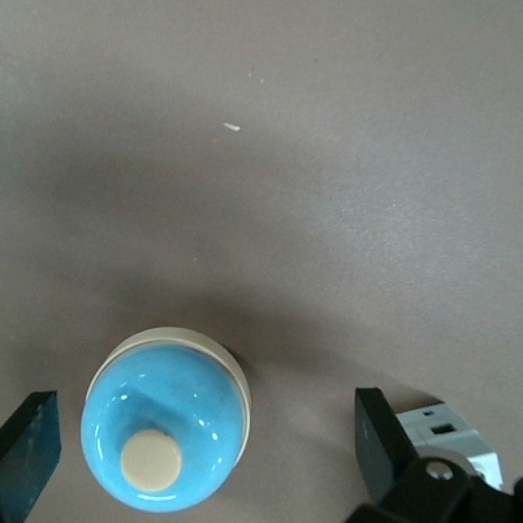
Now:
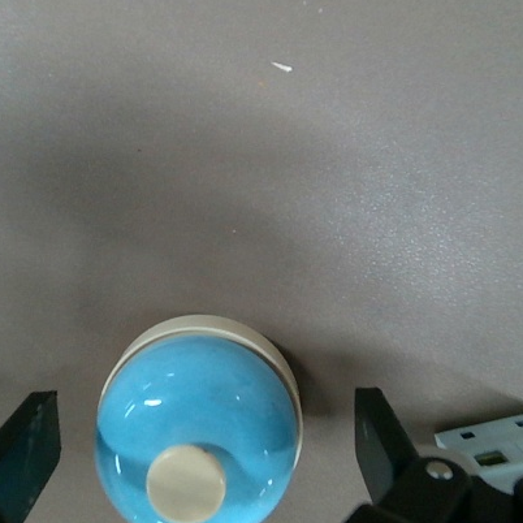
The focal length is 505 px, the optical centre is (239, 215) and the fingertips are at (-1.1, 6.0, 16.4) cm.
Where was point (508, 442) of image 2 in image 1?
[411, 428]
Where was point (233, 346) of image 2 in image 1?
[194, 354]
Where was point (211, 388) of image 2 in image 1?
[173, 386]
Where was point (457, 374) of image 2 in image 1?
[377, 371]
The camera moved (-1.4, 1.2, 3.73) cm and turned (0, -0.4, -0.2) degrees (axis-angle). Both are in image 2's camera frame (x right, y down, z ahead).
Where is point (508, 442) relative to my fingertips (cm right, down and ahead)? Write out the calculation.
In image 1: (411, 428)
Lens distortion: small
With the camera's turn undone = (411, 428) rotated by (0, 0.4, 0.2) degrees = (414, 429)
Disparity in x = 414 − 508 = -94 px
Pixels from centre = 414 − 239 = 175 px
Depth = (focal length × move right − pixels from centre × move ahead) / disparity = (505 × (-1.4) − 175 × 3.73) / (-94) = (-707 − 652.75) / (-94) = -1359.75 / (-94) = 14.5 cm
Right of the camera = (x − centre x) × depth / focal length = (508 − 239) × 14.5 / 505 = 7.7 cm
Down from the camera = (y − centre y) × depth / focal length = (442 − 215) × 14.5 / 505 = 6.5 cm
From the fingertips = (right, down, depth) − fingertips = (7.7, 6.5, 14.5) − (-1.1, 6.0, 16.4) = (8.8, 0.5, -1.9) cm
Between the fingers? no
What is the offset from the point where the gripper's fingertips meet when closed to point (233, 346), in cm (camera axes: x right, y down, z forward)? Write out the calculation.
In image 1: (194, 354)
Lens distortion: small
With the camera's turn undone = (194, 354) rotated by (0, 0.4, 0.2) degrees = (197, 354)
Disparity in x = 197 − 233 = -36 px
Pixels from centre = 197 − 239 = -42 px
Depth = (focal length × move right − pixels from centre × move ahead) / disparity = (505 × (-1.4) − (-42) × 3.73) / (-36) = (-707 − (-156.66)) / (-36) = -550.34 / (-36) = 15.3 cm
Right of the camera = (x − centre x) × depth / focal length = (233 − 239) × 15.3 / 505 = -0.2 cm
Down from the camera = (y − centre y) × depth / focal length = (346 − 215) × 15.3 / 505 = 4.0 cm
From the fingertips = (right, down, depth) − fingertips = (-0.2, 4.0, 15.3) − (-1.1, 6.0, 16.4) = (0.9, -2.0, -1.1) cm
Between the fingers? no
